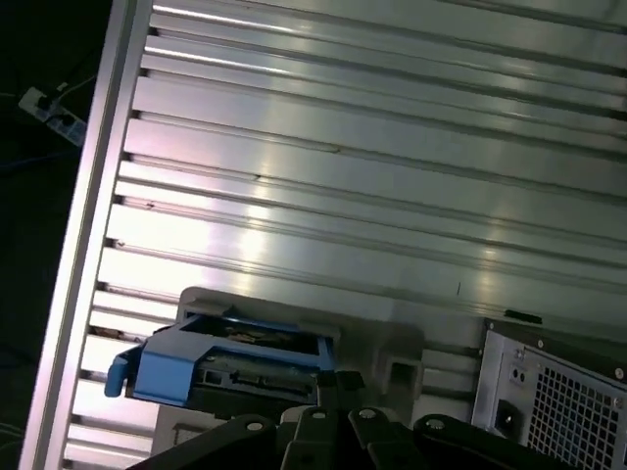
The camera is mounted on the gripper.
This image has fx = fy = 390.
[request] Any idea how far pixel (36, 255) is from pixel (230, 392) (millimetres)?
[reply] Around 1278 millimetres, point to point.
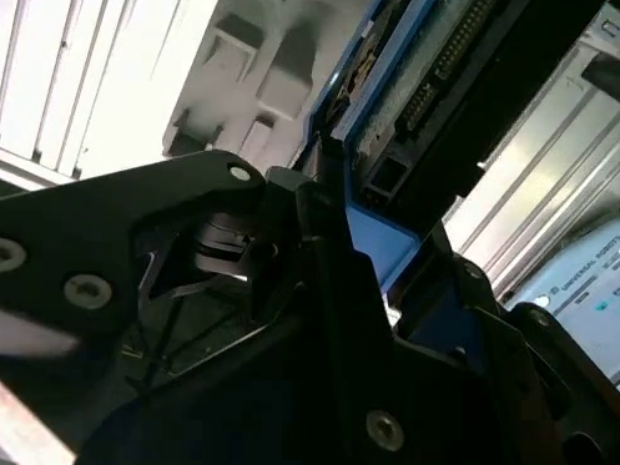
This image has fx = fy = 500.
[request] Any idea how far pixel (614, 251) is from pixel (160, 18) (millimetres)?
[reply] Around 491 millimetres, point to point.
